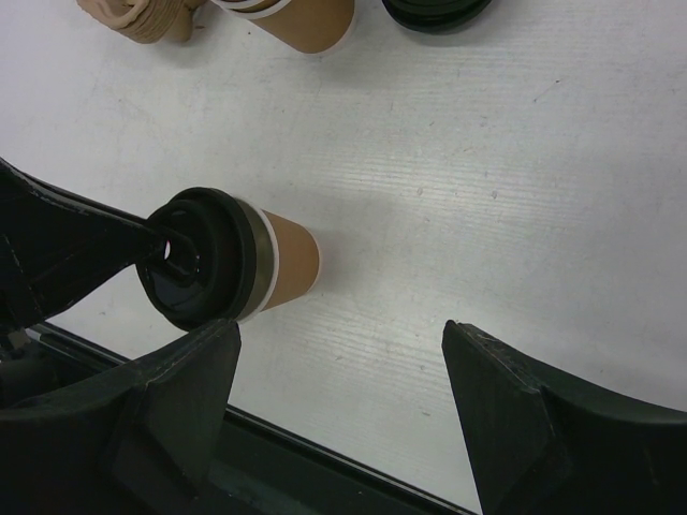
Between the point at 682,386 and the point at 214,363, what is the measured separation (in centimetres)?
27.3

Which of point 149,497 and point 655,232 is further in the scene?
point 655,232

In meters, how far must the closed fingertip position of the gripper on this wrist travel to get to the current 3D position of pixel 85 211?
0.147

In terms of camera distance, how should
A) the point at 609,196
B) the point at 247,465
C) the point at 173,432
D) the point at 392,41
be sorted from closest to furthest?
the point at 173,432, the point at 609,196, the point at 392,41, the point at 247,465

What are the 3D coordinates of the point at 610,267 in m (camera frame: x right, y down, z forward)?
(0.170, 0.007, 0.264)

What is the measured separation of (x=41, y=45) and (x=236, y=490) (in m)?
0.569

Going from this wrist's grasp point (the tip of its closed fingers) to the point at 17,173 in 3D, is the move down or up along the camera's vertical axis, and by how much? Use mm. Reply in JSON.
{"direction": "up", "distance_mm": 55}

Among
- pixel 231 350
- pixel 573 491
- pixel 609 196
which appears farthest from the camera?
pixel 609 196

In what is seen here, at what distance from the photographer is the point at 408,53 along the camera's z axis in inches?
12.67

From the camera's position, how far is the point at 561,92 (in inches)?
10.92

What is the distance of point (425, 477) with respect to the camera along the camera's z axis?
31.1cm

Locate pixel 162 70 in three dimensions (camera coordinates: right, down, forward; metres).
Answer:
(-0.184, -0.191, 0.431)

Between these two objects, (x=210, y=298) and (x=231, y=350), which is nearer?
(x=231, y=350)

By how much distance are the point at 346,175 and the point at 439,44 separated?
11.9 centimetres

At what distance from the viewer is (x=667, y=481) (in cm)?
5.1

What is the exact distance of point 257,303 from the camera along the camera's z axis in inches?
10.13

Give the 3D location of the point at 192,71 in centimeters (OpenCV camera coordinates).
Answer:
(-14.6, -18.2, 41.4)

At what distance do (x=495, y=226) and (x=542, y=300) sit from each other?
5.9 centimetres

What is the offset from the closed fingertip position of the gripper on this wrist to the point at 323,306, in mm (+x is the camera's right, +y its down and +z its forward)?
(-12, 23, 200)

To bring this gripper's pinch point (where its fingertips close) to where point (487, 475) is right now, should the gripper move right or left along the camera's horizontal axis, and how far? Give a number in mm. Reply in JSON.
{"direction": "right", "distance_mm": 41}

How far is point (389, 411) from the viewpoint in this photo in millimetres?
324

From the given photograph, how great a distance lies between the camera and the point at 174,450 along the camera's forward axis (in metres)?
0.097

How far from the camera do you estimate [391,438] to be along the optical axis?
323 mm

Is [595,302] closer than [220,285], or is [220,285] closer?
[220,285]

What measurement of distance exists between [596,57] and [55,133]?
562 mm

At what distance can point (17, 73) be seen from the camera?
0.540m

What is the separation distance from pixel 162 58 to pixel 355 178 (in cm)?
25.9
